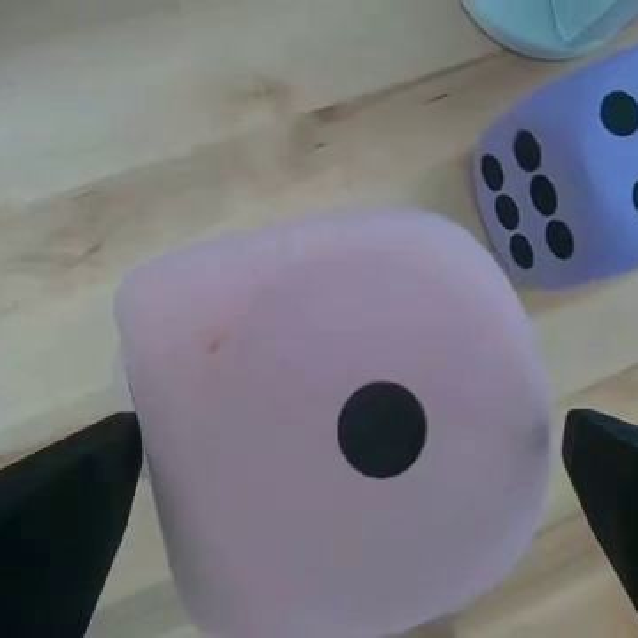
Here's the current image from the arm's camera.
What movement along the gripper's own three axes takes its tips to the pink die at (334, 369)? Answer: 5 millimeters left, 11 millimeters up and 1 millimeter forward.
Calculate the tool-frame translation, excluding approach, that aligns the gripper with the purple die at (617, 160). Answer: The in-plane displacement from the gripper axis to the purple die at (617, 160) amounts to 102 millimeters right and 41 millimeters up.
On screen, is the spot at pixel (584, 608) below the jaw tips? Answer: Yes.
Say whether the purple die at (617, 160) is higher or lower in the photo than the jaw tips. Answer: The purple die at (617, 160) is higher in the photo.
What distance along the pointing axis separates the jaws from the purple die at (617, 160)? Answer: Around 119 millimeters to go.
